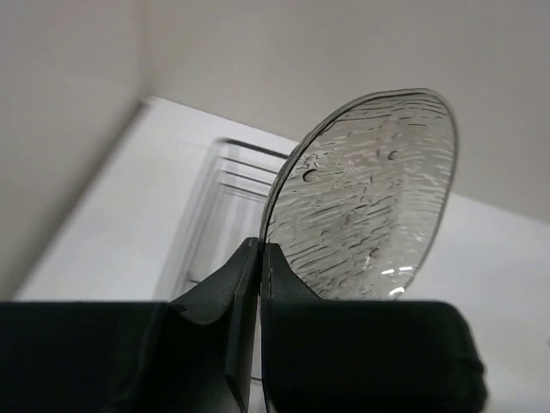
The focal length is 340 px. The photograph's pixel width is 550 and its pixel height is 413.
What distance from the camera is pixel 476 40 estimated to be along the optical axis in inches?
20.15

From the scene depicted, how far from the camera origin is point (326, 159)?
5.33 inches

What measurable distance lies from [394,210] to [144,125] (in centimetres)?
59.6

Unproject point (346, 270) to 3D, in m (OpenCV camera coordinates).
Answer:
(0.040, 0.034, 0.187)

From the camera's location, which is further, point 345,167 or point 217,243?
point 217,243

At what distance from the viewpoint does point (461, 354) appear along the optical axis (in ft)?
0.102

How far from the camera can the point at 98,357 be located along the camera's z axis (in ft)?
0.100

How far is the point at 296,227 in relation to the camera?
5.71 inches

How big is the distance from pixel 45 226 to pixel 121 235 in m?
0.101

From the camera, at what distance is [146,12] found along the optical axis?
561 mm

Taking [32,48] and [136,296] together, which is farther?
[136,296]

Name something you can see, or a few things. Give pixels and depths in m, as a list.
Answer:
- plate (369,198): 0.173 m

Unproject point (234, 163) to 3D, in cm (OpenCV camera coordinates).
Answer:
(-8.0, -9.1, 65.9)

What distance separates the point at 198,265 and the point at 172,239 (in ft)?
0.202

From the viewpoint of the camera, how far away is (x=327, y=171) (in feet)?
0.459

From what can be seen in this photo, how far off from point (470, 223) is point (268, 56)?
1.803 feet

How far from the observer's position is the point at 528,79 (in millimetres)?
539

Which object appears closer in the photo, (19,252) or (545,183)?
(19,252)
